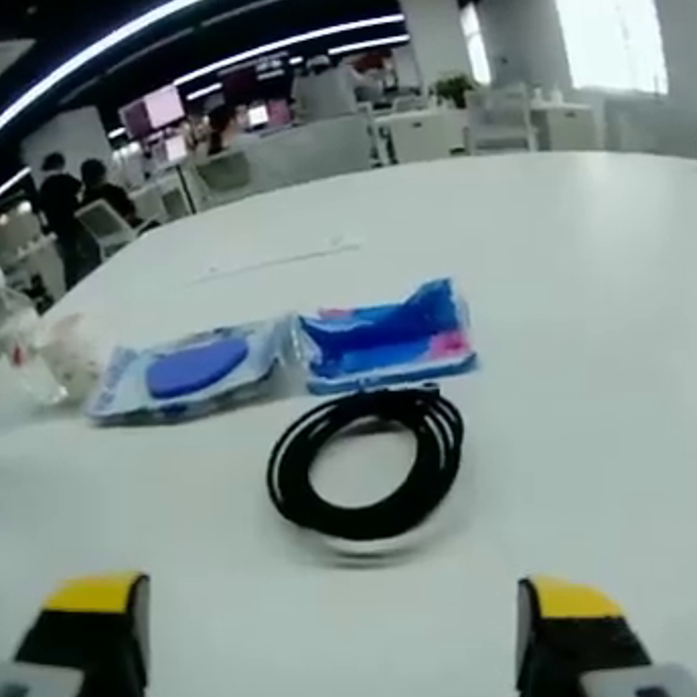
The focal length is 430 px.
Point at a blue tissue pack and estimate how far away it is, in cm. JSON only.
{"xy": [371, 347], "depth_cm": 33.7}
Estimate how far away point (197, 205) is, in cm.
365.8
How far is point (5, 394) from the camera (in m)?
0.533
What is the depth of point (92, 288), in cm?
84.1
